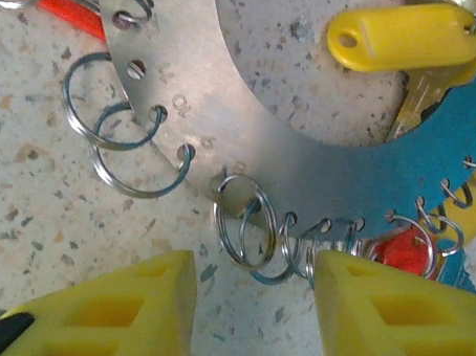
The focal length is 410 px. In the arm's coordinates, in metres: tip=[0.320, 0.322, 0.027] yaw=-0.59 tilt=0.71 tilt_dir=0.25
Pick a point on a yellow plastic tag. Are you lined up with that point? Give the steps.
Yellow plastic tag: pixel (405, 35)
Spot straight below the gripper: (225, 253)
Error right in the image ≈ 0.053 m
Error up in the image ≈ 0.059 m
Image right, in the arm's axes = (cos(yaw), sin(yaw)) = (cos(-0.59), sin(-0.59)) = (0.831, -0.556)
Image up, in the arm's axes = (-sin(yaw), cos(yaw)) = (0.556, 0.831)
Move = error right · image right + error up · image up = 0.053 · (0.831, -0.556) + 0.059 · (0.556, 0.831) = (0.077, 0.020) m
Goal = tip + move = (0.320, 0.322) + (0.077, 0.020) = (0.397, 0.342) m
Length of the move = √(0.077² + 0.020²) = 0.080 m
Lined up (within 0.02 m)? 0.080 ≥ 0.02, so no
